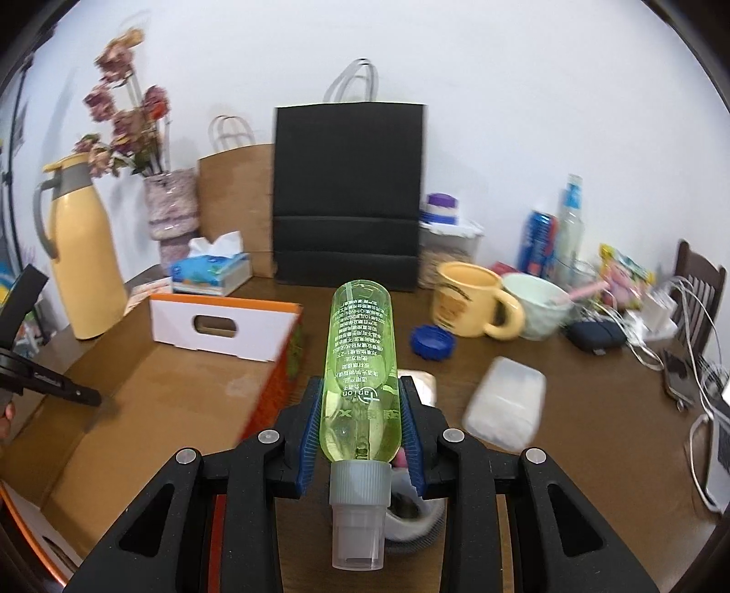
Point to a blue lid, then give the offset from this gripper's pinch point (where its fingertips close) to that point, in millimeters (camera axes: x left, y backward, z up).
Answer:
[432, 343], offset (-84, -193, -3)

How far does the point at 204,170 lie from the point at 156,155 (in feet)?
0.408

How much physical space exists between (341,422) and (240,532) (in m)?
0.055

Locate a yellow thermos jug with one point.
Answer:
(84,255)

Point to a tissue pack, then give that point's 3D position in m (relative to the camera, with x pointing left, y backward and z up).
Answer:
(210, 268), at (0.258, -0.430, 0.071)

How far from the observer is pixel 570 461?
0.181 metres

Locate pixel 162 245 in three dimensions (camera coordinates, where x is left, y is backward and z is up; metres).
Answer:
(0.443, -0.503, 0.144)

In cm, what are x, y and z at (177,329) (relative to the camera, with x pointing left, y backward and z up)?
(23.6, -30.6, -2.5)

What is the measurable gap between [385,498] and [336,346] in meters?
0.062

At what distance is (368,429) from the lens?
8.9 cm

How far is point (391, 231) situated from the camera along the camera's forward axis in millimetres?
445

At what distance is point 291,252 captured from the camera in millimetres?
477

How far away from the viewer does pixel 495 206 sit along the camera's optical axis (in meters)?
0.503

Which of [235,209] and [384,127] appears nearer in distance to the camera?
[384,127]

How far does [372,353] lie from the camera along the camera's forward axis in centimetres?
10.6

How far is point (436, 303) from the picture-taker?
0.383m

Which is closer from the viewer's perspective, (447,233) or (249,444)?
(249,444)

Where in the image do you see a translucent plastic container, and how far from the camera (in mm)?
(504, 403), 207 mm

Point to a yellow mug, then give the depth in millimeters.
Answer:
(474, 299), 340 millimeters

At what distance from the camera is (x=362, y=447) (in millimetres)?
87

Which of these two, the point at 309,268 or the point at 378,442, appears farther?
the point at 309,268

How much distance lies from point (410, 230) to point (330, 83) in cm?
34.4

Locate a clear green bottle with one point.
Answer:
(361, 364)
